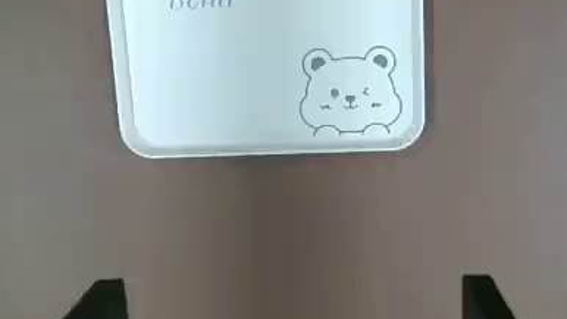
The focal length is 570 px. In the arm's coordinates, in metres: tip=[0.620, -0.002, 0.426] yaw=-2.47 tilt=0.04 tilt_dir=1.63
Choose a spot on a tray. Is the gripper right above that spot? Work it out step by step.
Tray: pixel (275, 40)
Spot straight below the gripper: (334, 72)
Error right in the picture ≈ -0.058 m
Error up in the picture ≈ 0.032 m
Picture right, in the arm's axes = (cos(yaw), sin(yaw)) = (cos(-2.47), sin(-2.47)) = (-0.783, -0.622)
Picture up, in the arm's axes = (-sin(yaw), cos(yaw)) = (0.622, -0.783)
Move = error right * picture right + error up * picture up = -0.058 * (-0.783, -0.622) + 0.032 * (0.622, -0.783) = (0.065, 0.011) m
Target = tip + move = (0.620, -0.002) + (0.065, 0.011) = (0.685, 0.009) m
Distance to move = sqrt(0.065^2 + 0.011^2) = 0.066 m
Lined up (within 0.02 m)? 0.066 >= 0.02, so no
